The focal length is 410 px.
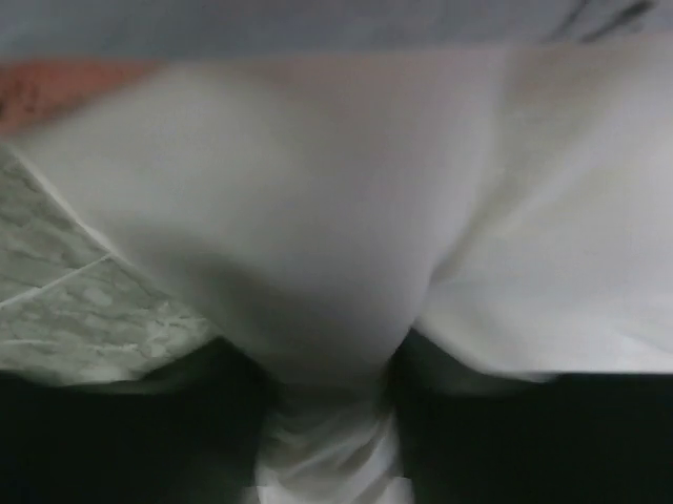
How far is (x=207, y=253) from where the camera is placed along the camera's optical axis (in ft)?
0.460

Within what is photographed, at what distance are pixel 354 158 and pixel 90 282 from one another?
108 millimetres

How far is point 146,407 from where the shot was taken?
0.044 metres

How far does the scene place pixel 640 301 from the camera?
217 millimetres

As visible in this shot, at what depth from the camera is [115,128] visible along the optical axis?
132 mm

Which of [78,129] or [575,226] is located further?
[575,226]

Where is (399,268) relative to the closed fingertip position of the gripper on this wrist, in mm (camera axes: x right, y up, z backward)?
(26, 11, -13)

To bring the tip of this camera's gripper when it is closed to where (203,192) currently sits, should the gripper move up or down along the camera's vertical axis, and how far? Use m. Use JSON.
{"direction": "up", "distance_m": 0.038}

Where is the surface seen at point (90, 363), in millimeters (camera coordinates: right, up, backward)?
(-103, -46, -166)

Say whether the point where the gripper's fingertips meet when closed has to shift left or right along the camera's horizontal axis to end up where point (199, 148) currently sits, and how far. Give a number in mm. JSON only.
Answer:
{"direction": "left", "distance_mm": 44}

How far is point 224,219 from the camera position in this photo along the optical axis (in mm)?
141

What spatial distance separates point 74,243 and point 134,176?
0.035m

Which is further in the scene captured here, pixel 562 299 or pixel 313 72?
pixel 562 299

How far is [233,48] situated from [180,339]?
4.52 inches

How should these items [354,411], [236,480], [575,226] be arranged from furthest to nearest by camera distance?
[575,226] → [354,411] → [236,480]

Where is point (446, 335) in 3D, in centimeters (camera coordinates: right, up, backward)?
(4.8, -4.1, -19.6)

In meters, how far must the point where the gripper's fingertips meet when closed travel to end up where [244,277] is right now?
0.033

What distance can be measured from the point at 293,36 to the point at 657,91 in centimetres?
15.4

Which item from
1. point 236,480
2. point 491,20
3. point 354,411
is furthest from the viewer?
point 491,20

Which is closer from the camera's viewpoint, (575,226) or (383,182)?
(383,182)

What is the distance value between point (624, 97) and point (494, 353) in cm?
13.0

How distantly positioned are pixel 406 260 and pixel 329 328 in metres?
0.055

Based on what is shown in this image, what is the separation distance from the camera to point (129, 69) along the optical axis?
0.426 feet

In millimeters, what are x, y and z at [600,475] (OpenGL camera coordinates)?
(18, -16, -29)

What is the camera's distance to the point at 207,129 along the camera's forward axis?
13.8 centimetres

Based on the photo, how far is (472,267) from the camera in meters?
0.187

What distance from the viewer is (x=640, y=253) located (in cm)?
20.5
